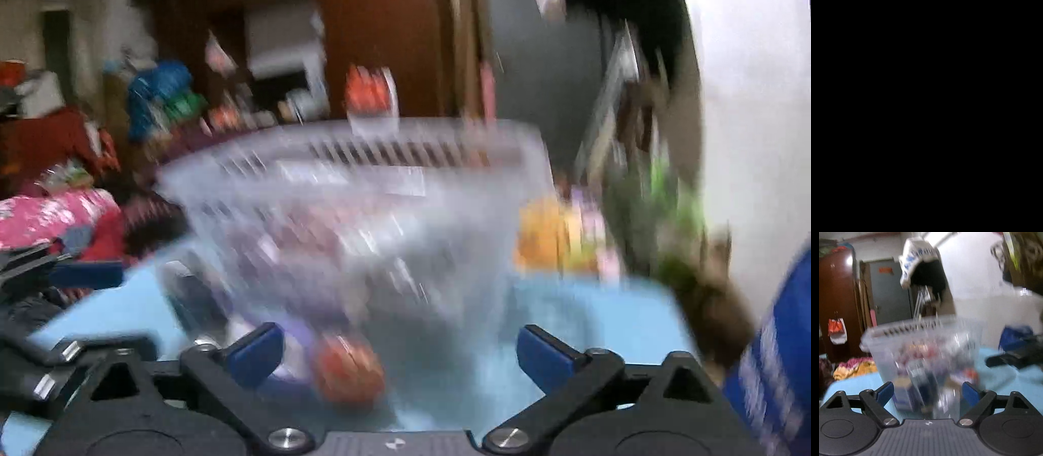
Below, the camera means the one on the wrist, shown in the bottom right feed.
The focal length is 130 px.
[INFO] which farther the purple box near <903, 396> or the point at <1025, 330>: point at <1025, 330>
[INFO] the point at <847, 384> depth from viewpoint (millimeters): 298
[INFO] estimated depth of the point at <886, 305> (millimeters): 2458
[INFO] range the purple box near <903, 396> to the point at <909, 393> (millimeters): 13
